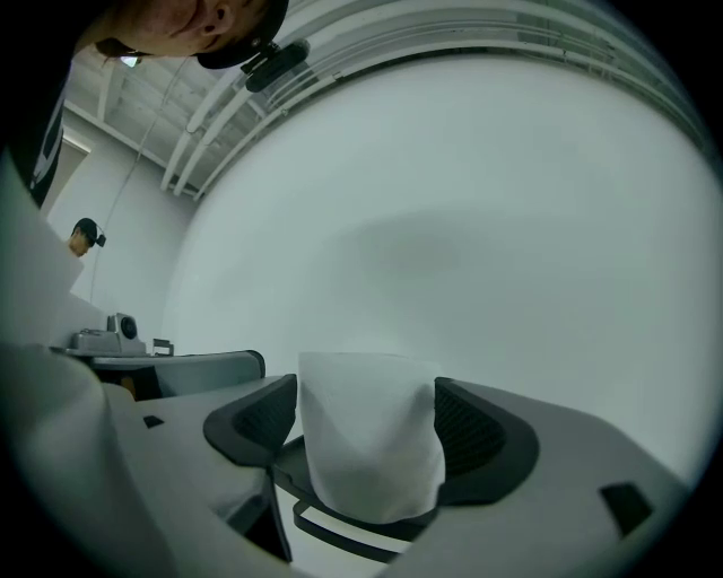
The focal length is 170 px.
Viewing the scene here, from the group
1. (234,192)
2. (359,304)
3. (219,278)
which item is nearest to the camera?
(359,304)

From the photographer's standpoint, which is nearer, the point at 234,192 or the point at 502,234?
the point at 502,234

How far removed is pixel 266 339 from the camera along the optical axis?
274 millimetres

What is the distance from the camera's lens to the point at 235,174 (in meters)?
0.812

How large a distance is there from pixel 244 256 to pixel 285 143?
538 millimetres

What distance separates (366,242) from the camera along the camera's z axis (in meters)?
0.242

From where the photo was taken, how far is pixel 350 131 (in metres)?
0.365

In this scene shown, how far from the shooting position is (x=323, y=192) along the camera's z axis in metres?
0.319

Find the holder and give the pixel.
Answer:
(356, 536)

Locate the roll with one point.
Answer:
(368, 435)

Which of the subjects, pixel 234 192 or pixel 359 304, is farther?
pixel 234 192

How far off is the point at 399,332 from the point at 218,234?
774 mm

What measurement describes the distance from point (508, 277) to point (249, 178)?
0.945m

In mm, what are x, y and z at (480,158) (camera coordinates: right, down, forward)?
(193, -216, 206)

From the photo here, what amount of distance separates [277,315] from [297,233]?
162mm

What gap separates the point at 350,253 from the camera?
0.247 meters

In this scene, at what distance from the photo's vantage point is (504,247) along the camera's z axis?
166 mm

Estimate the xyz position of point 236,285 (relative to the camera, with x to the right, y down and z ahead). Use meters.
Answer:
(-0.316, -0.011, 0.369)

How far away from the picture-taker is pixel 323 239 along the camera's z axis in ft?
0.910
